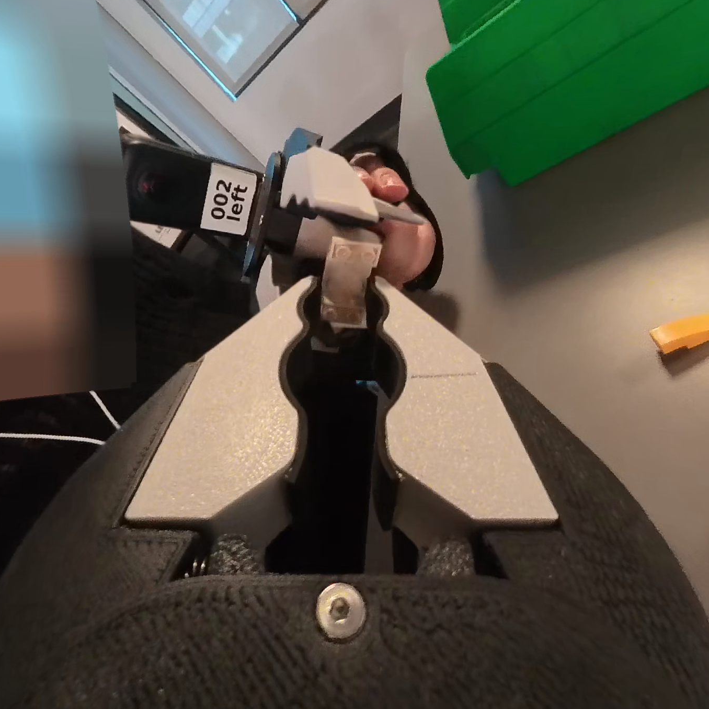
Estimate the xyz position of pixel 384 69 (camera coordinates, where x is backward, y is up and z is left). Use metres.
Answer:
(-2.602, 1.881, -0.182)

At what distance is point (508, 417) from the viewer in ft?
0.273

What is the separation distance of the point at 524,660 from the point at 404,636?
0.043 feet

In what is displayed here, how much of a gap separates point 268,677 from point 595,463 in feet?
0.196

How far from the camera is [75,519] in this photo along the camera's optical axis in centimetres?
6.6

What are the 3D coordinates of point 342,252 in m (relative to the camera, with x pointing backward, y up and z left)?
(-0.131, 0.033, 0.005)

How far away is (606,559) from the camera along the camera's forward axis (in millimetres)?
63

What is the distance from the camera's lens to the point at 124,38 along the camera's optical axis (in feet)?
8.353

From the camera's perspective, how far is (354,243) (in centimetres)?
12.9

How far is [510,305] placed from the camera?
233 millimetres

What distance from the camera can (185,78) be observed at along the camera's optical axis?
109.41 inches

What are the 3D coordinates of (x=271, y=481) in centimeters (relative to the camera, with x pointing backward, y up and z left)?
(-7.1, -2.0, 1.4)

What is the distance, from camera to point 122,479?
71 millimetres

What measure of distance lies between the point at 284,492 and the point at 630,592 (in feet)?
0.165

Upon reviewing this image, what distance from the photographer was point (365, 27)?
2421 mm

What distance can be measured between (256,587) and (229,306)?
0.993 feet
